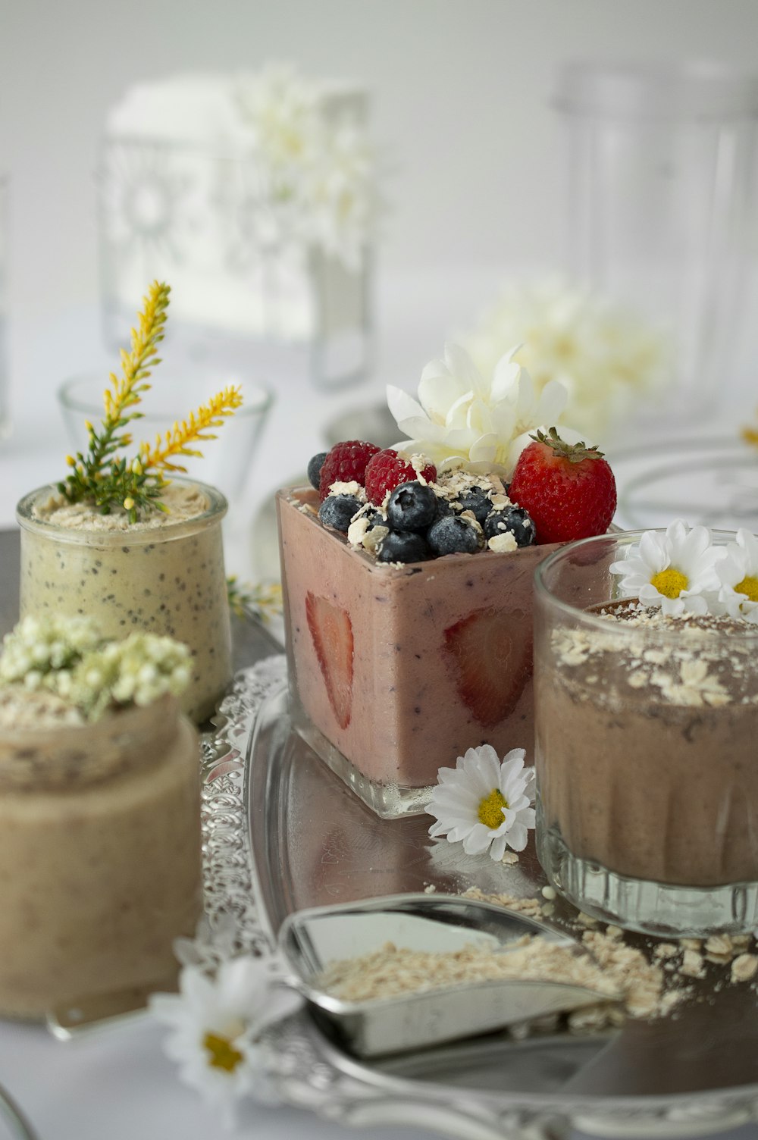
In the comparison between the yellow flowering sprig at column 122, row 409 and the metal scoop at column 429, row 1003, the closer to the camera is the metal scoop.
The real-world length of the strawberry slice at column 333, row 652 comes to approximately 37 millimeters.
